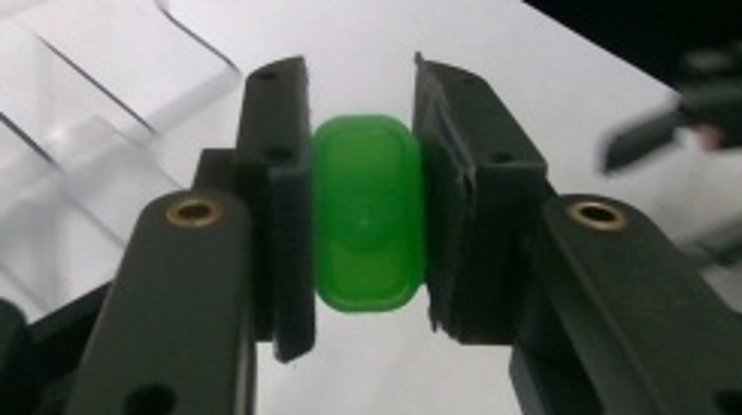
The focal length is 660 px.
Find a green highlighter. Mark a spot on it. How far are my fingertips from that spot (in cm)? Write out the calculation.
Where the fingertips would meet: pixel (344, 150), depth ≈ 10.8 cm
Green highlighter: pixel (371, 246), depth ≈ 10.0 cm
Forward = object depth - fingertip depth = 10.0 - 10.8 = -0.8 cm
Right of the fingertips ≈ 0.4 cm
Down from the fingertips ≈ 1.5 cm
Total distance = √(forward² + right² + down²) = √((-0.8)² + 0.4² + 1.5²) = 1.7 cm
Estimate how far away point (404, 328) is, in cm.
29.1
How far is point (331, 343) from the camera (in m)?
0.276
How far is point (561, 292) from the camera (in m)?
0.072
